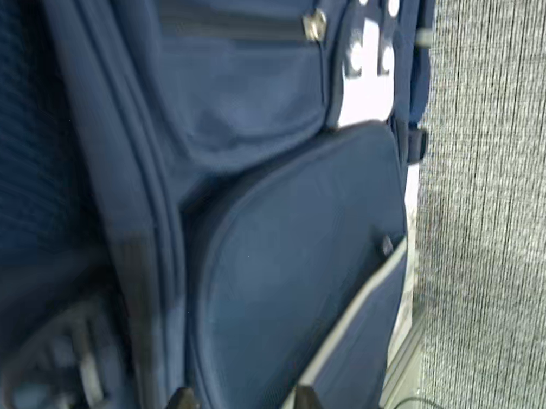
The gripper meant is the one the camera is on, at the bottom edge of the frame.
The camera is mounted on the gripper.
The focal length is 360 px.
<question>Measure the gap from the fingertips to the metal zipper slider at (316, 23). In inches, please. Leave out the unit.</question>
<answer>5.2</answer>
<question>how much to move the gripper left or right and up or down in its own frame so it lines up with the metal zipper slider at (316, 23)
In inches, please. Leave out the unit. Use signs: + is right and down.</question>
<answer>1.4, -3.1</answer>
